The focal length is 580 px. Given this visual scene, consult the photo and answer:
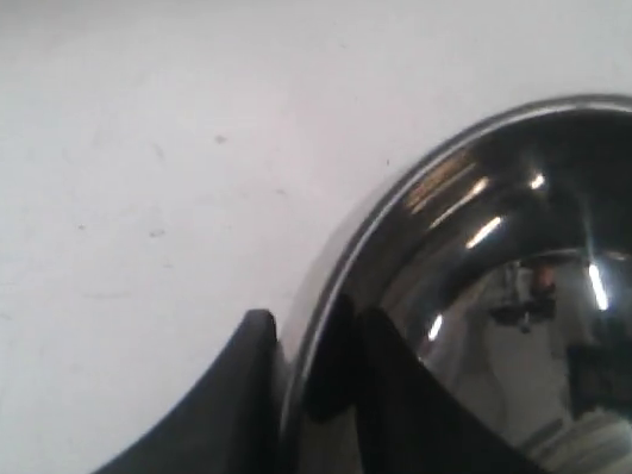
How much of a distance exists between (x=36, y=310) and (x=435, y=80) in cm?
11.4

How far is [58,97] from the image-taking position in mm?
137

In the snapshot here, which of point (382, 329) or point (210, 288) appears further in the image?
point (210, 288)

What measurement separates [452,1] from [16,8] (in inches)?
4.42

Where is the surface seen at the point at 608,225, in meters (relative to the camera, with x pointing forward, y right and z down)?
(0.145, 0.071, -0.003)

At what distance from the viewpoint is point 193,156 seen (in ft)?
0.47

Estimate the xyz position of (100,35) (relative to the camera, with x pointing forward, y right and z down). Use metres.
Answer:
(0.140, -0.053, -0.049)

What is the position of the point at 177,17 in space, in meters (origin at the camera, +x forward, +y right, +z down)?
(0.144, -0.035, -0.055)

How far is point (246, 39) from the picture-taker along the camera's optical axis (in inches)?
5.80

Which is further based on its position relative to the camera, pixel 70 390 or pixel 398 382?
pixel 70 390

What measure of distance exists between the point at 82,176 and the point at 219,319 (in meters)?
0.05

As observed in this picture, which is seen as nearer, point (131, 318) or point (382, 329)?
point (382, 329)

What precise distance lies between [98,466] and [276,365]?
6.0 cm

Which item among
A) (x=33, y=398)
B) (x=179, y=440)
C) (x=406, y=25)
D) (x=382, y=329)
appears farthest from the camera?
(x=406, y=25)

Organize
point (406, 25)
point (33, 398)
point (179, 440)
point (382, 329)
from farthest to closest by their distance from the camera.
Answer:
point (406, 25) → point (33, 398) → point (382, 329) → point (179, 440)

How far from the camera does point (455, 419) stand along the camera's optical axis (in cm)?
8.0

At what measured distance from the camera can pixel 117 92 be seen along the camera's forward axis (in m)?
0.14

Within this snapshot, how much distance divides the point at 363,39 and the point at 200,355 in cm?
9.0

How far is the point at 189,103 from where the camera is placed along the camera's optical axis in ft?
0.47

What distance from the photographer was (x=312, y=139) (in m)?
0.15

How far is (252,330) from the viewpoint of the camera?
10.6 centimetres

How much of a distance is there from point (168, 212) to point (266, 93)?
1.53 inches

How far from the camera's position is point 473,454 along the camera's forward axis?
7.2cm
